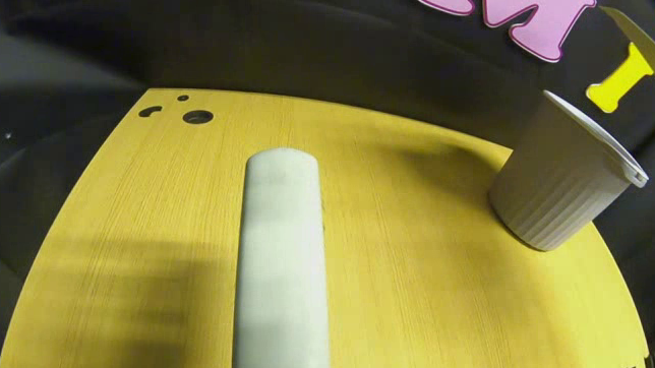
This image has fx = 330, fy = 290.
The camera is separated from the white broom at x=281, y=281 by 111 mm.
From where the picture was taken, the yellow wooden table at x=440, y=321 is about 321 mm away.
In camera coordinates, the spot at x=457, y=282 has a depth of 374 mm.
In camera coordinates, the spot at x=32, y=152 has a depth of 406 mm.
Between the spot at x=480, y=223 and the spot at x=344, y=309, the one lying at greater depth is the spot at x=480, y=223.
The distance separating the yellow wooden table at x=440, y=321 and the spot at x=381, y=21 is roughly 528 mm.
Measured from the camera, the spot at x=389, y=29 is 516 mm away.
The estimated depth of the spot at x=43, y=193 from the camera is 406 mm.
